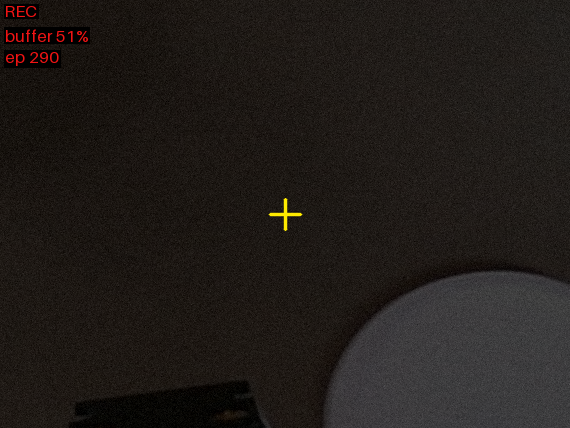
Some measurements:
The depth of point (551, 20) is 44.3 centimetres.
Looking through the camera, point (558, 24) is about 44.3 centimetres away.
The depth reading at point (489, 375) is 48.0 centimetres.
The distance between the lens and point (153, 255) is 48.9 centimetres.
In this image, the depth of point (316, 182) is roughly 47.2 centimetres.
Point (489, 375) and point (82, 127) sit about 27.5 centimetres from each other.
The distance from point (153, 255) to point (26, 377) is 11.9 centimetres.
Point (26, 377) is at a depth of 51.2 centimetres.
